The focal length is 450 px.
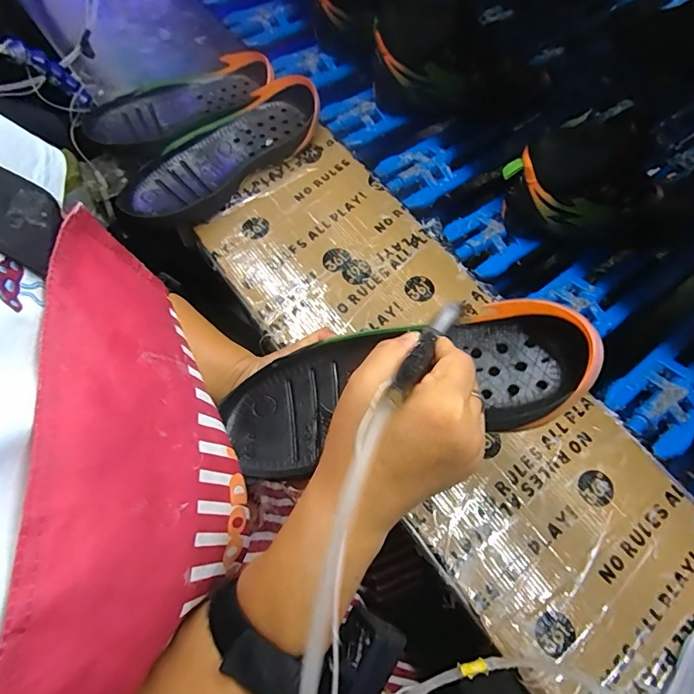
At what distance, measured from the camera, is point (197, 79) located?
638 millimetres

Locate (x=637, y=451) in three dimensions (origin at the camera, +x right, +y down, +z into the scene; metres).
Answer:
(0.295, 0.106, 0.454)

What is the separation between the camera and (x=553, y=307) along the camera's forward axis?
30.1 cm

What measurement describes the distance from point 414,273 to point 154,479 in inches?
15.30

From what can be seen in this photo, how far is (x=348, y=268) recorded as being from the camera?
0.54 metres

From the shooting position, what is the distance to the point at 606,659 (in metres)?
0.38

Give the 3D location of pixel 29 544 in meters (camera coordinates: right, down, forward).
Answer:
(-0.116, 0.072, 0.164)

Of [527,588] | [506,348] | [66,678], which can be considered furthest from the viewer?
[527,588]

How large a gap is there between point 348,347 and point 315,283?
0.600 feet

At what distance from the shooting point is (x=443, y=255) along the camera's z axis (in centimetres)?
54.5

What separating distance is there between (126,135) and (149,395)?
0.52m

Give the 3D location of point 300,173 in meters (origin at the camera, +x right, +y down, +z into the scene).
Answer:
(-0.062, -0.231, 0.598)

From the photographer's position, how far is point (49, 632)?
0.16 meters

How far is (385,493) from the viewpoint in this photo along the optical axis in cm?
21.9

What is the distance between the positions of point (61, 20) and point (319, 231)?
28.94 inches

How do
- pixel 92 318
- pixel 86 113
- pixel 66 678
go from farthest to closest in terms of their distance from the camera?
pixel 86 113, pixel 92 318, pixel 66 678

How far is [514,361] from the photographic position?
1.086 feet

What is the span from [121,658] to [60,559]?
0.06m

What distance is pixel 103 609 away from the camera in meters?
0.18

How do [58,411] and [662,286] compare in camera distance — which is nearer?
[58,411]

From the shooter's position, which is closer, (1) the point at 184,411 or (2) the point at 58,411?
(2) the point at 58,411

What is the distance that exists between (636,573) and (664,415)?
193 mm

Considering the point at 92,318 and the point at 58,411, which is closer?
the point at 58,411
